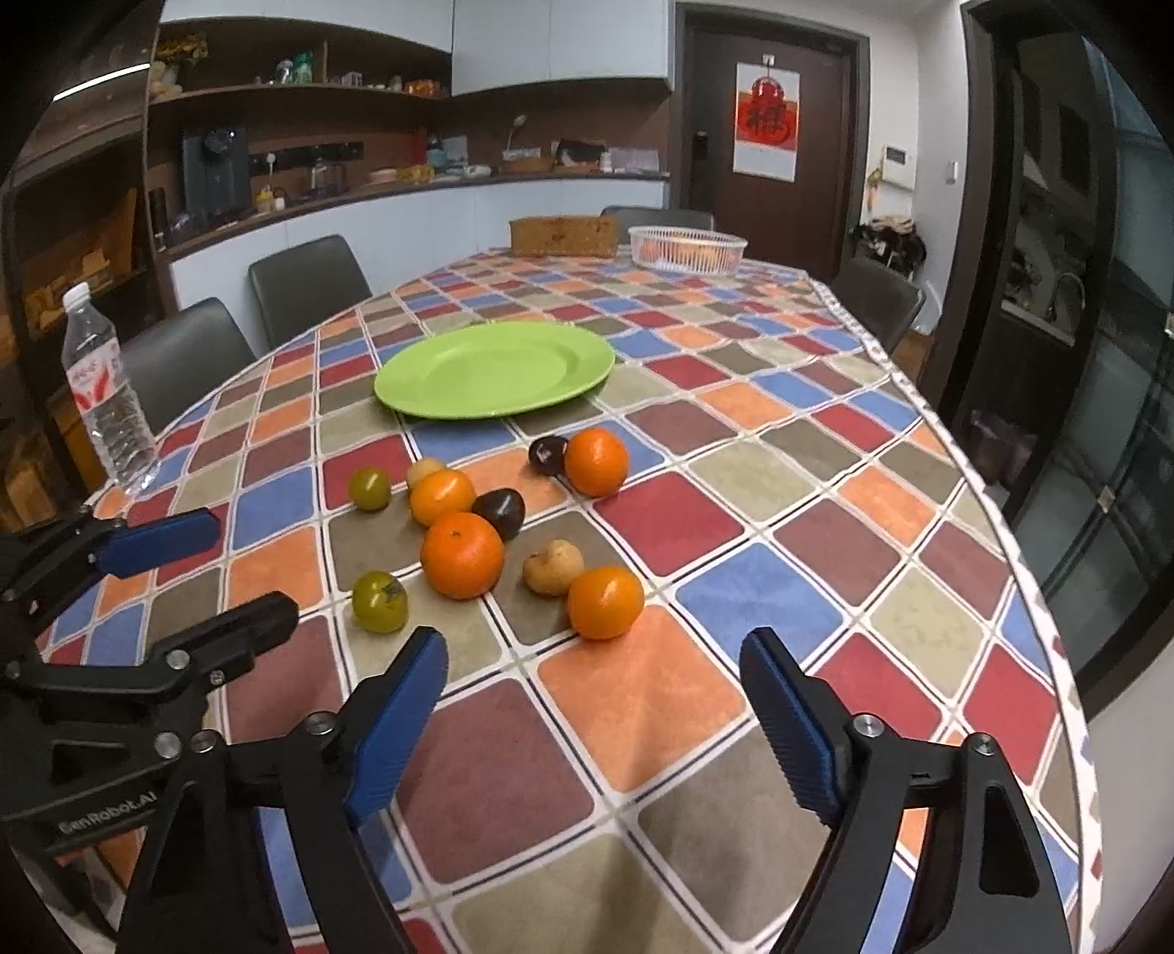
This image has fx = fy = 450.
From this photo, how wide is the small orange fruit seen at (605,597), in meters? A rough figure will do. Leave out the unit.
0.03

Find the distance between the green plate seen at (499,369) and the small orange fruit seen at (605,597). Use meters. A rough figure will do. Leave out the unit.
0.30

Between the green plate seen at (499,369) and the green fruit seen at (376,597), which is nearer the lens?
green fruit

